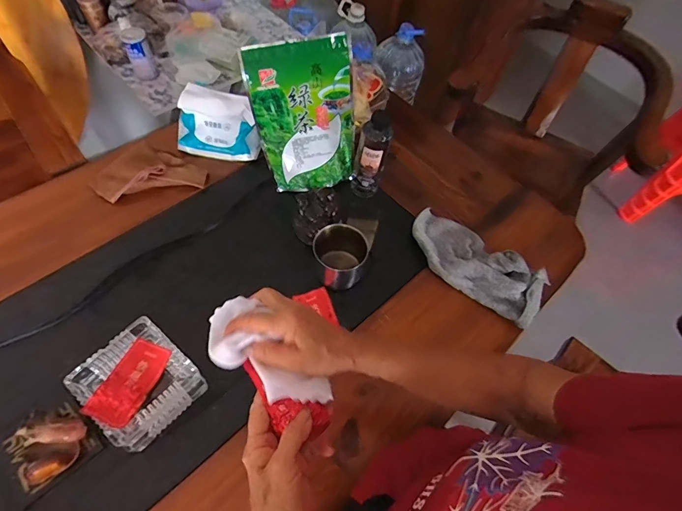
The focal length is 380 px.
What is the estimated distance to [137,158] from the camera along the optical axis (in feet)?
2.337

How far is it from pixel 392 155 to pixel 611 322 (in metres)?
1.415

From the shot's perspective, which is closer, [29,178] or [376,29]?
[29,178]

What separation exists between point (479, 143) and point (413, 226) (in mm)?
845

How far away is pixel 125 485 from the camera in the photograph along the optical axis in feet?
1.623

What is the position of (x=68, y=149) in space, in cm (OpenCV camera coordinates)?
(-61.1, -23.9, 85.6)

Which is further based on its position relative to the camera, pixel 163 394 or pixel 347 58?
pixel 347 58

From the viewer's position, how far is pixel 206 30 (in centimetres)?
113.4

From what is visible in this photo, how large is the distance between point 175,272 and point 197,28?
872 millimetres

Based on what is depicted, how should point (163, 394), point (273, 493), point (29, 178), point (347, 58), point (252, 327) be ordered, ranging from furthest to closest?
point (29, 178) > point (347, 58) > point (163, 394) > point (252, 327) > point (273, 493)

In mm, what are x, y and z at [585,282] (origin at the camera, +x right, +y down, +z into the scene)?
(1053, 117, 1638)

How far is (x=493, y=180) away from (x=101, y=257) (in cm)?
76.6

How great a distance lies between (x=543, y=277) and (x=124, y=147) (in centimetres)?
79.9

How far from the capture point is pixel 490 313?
631mm

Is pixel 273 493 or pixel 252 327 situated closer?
pixel 273 493

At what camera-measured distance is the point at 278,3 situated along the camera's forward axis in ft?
5.053

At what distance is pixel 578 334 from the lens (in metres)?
1.597

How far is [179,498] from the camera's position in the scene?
1.616ft

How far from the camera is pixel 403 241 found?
69.7 centimetres

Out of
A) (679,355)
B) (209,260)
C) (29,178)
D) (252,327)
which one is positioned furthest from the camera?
(679,355)

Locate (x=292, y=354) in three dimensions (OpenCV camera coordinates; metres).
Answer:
(-0.046, 0.094, 0.362)

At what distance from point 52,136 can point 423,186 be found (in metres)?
0.838

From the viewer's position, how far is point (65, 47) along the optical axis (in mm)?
1259
